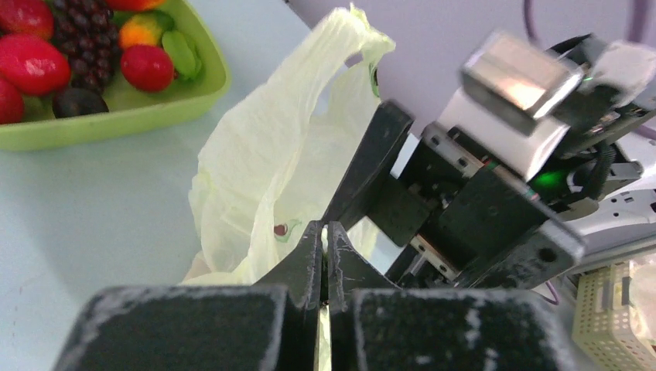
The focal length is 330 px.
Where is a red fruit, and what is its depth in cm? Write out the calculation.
Location: (35, 69)
Edge pixels: (35, 36), (35, 95)
Apparent span = 95 - 36 = 59 px
True span ≈ 7.6 cm
Distance = focal length × true span / apparent span = 330 × 7.6 / 59 = 42.5 cm
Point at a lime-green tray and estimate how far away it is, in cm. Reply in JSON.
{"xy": [142, 111], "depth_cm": 44.8}
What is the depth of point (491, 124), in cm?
17.7
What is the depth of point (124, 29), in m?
0.533
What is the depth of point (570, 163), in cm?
24.8
